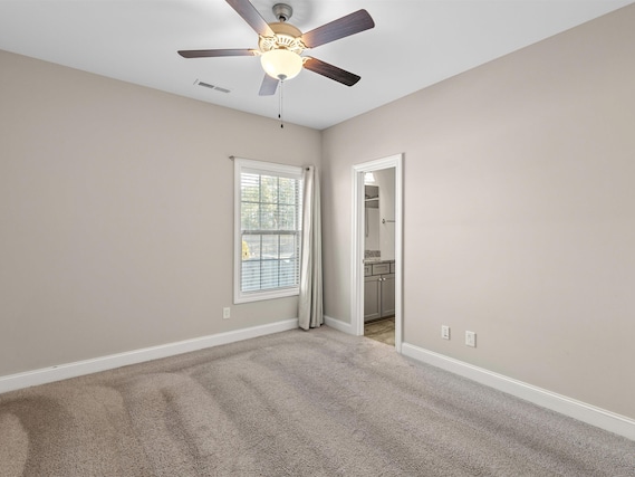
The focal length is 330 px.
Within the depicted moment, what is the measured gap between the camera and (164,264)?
3581 mm

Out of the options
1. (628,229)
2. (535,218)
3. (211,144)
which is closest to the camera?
(628,229)

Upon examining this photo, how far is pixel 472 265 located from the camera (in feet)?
9.86

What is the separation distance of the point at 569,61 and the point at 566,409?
8.31 feet

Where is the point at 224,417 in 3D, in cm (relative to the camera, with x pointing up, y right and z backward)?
(-129, -67, -242)

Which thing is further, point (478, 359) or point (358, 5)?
point (478, 359)

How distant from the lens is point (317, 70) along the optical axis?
2360mm

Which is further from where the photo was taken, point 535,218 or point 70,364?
point 70,364

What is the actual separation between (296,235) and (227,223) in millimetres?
1014

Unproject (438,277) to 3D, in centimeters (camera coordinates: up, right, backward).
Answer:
(-39, 122, -331)

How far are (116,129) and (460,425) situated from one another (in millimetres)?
3915

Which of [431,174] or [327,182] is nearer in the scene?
[431,174]

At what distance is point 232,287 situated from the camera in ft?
13.3

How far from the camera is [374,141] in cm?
399

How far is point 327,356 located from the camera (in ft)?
11.6

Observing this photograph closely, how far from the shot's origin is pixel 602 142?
87.2 inches

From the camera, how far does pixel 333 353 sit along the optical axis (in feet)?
12.0

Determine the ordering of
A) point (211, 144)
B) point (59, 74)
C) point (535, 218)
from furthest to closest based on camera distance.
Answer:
point (211, 144) > point (59, 74) > point (535, 218)

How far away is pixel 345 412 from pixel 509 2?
119 inches

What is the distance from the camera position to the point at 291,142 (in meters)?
4.54

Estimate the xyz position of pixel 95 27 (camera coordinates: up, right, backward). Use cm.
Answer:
(154, -162, -247)

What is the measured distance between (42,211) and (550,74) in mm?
4311

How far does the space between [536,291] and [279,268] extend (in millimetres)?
2947
